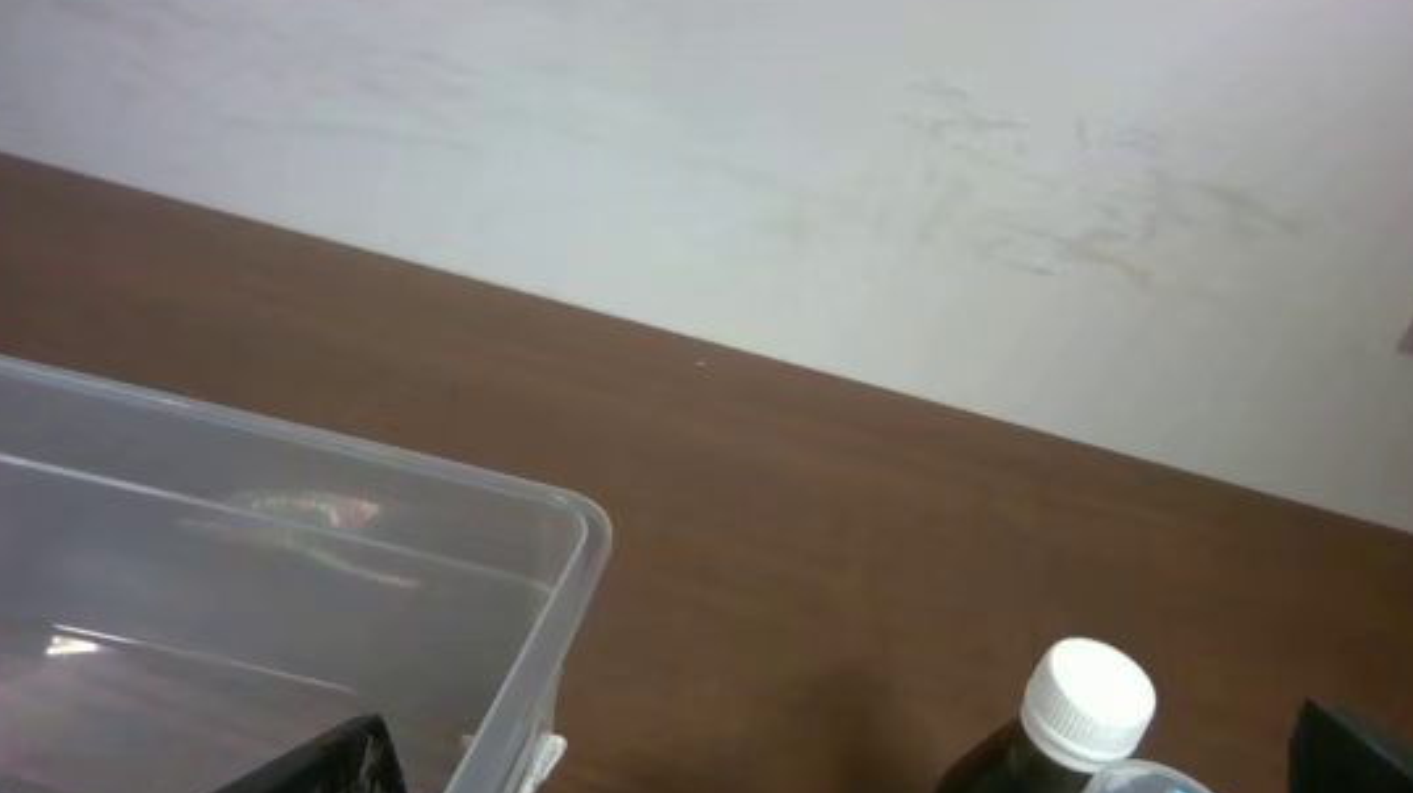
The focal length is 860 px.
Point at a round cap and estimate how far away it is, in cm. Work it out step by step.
Position in the image: (1091, 699)
Edge pixels: (1059, 762), (1115, 649)
Span in pixels = sqrt((1115 - 1059)^2 + (762 - 649)^2) = 126 px
Real span: about 3.3 cm
Depth = focal length * real span / span in pixels = 860 * 3.3 / 126 = 22.5 cm
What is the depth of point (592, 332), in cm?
60.5
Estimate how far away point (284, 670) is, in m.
0.290
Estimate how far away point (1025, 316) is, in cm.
59.6
